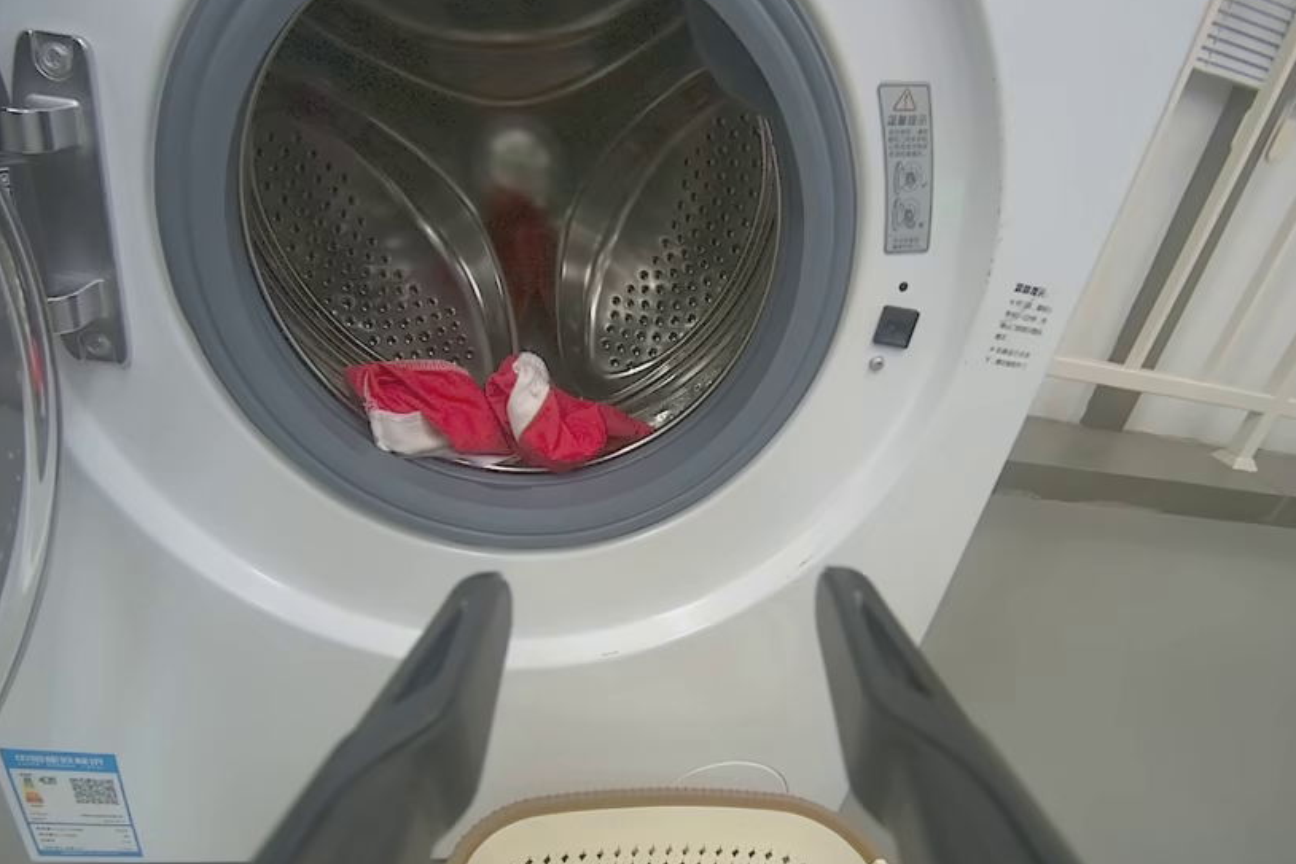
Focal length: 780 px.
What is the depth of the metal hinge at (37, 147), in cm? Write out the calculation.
Physical span: about 12.5 cm
Opposite edges: (23, 32), (62, 342)
Span in pixels = sqrt((62 - 23)^2 + (342 - 32)^2) = 312 px
Distance from the camera = focal length * physical span / span in pixels = 780 * 12.5 / 312 = 31.2 cm
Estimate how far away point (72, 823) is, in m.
0.495
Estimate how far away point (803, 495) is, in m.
0.475
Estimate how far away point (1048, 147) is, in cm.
37.5
